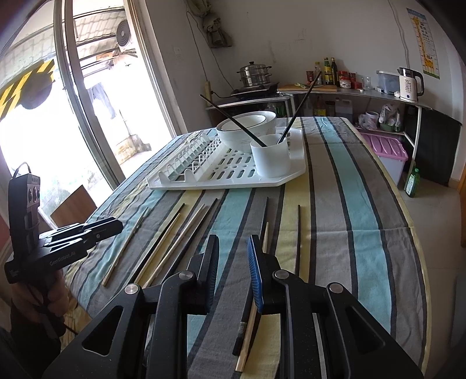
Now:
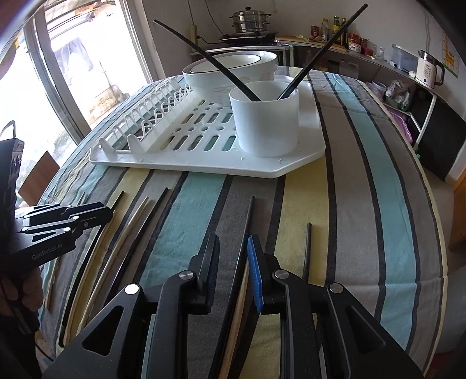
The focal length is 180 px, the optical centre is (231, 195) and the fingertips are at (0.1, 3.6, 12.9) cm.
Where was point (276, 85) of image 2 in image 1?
[275, 137]
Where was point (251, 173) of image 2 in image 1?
[264, 184]
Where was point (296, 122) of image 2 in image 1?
[288, 156]
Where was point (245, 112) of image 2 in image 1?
[259, 154]
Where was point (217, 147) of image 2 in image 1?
[244, 176]
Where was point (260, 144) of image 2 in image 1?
[268, 170]
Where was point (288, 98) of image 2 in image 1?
[281, 143]
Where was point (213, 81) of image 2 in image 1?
[238, 136]
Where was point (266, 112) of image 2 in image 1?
[270, 152]
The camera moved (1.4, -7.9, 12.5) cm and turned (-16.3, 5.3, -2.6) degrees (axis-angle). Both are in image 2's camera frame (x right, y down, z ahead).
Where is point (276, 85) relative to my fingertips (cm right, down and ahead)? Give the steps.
Same point in image 1: (275, 137)
Lens distortion: too large to triangulate
Depth by eye ≈ 16.3 cm
Right of the camera ≈ 4.8 cm
Down from the camera ≈ -11.8 cm
From the fingertips = (right, down, depth) − fingertips = (4.8, -11.8, 16.3) − (0.1, 3.6, 12.9) = (4.7, -15.4, 3.4) cm
Between the fingers? no
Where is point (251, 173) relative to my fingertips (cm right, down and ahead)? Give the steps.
Same point in image 1: (264, 184)
Lens distortion: small
With the camera's turn undone = (264, 184) rotated by (16.3, -5.3, 2.6) degrees = (250, 132)
Disparity in y = 132 − 173 = -41 px
Pixels from centre = 132 − 195 = -63 px
Depth = (focal length × move down − pixels from centre × move ahead) / disparity = (180 × (-7.9) − (-63) × 12.5) / (-41) = (-1422 − (-787.5)) / (-41) = -634.5 / (-41) = 15.5 cm
Right of the camera = (x − centre x) × depth / focal length = (251 − 231) × 15.5 / 180 = 1.7 cm
Down from the camera = (y − centre y) × depth / focal length = (173 − 195) × 15.5 / 180 = -1.9 cm
From the fingertips = (right, down, depth) − fingertips = (1.7, -1.9, 15.5) − (0.1, 3.6, 12.9) = (1.6, -5.5, 2.6) cm
Between the fingers? no
